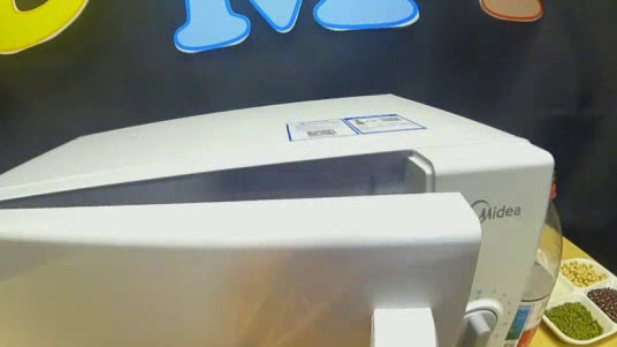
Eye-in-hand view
Operator: is the surface at 53,7 further away than 100 cm from cam
True or false?
Robot: False
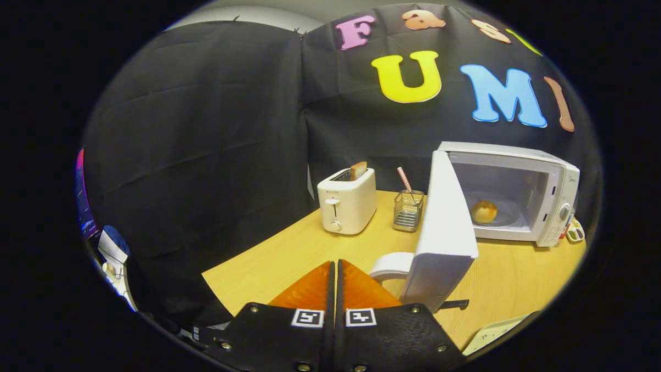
Operator: is the surface at 261,88 further away than 30 cm from cam
True or false?
Robot: True
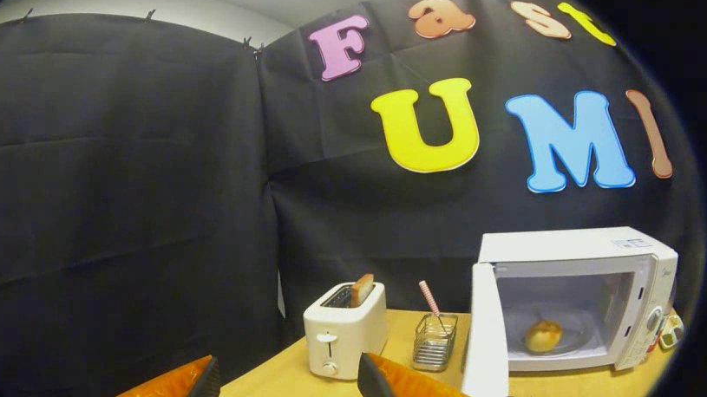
Operator: is the white toaster located at 343,328 further away than 60 cm from cam
True or false?
Robot: False
